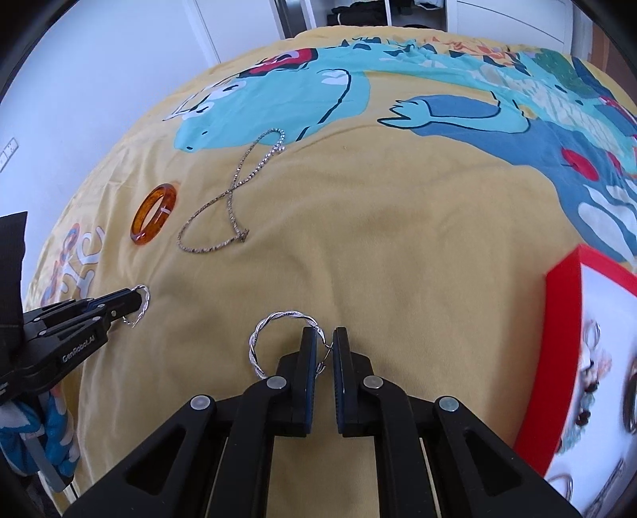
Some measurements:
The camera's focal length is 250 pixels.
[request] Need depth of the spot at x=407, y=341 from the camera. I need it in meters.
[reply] 0.117 m
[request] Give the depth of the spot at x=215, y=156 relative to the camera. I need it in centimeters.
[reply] 22.8 cm
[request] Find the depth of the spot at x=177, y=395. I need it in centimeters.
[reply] 12.6 cm
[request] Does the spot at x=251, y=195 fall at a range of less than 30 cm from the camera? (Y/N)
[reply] Y
